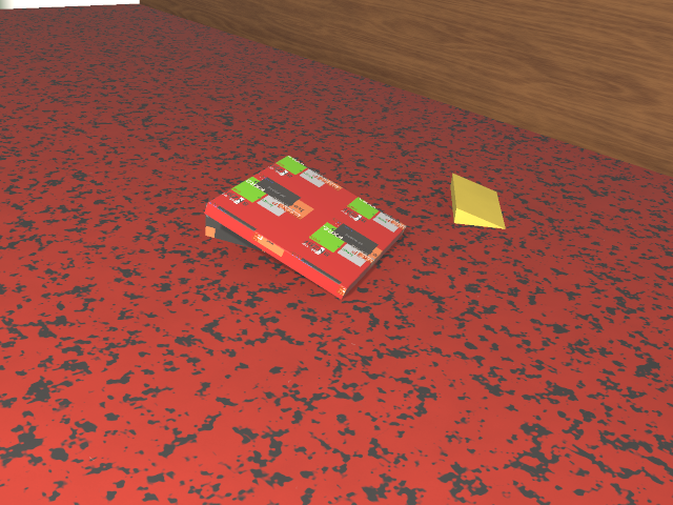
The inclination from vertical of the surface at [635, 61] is 0°.
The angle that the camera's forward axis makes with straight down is 64°.
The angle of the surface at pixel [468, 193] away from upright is 72°.
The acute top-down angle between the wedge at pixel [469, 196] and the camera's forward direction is 3°.
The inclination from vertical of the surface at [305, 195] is 71°.
